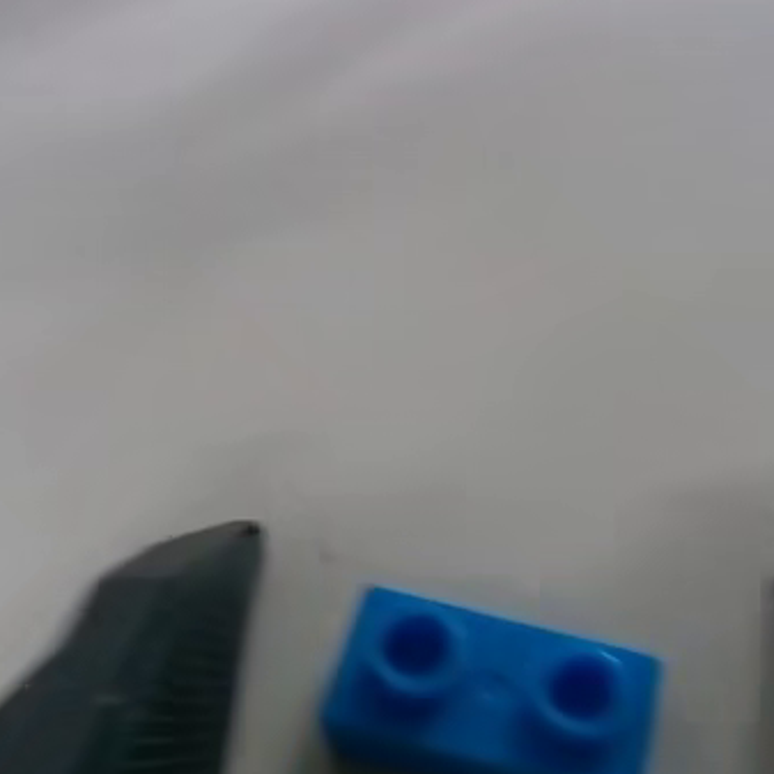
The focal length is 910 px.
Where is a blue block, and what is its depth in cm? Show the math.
Pixel: (453, 694)
Opposite edges: (338, 665), (647, 743)
Size in the image = √((647 - 338)² + (743 - 665)²) = 319 px
True size ≈ 3.0 cm
Distance = focal length · true size / size in the image = 910 · 3.0 / 319 = 8.6 cm
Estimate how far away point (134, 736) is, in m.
0.065
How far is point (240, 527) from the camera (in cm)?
10.1
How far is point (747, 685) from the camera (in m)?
0.096
